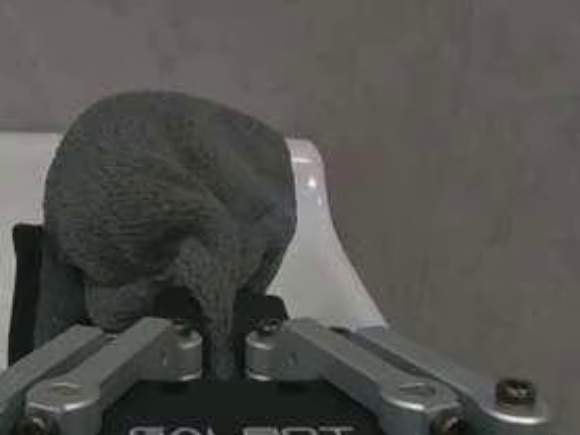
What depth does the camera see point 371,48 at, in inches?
16.6 in
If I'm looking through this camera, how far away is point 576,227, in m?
0.504 m
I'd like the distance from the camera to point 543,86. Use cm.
45.7 cm
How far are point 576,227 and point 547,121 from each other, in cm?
7.3 cm
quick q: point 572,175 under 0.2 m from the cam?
no
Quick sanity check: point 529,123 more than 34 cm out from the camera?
yes
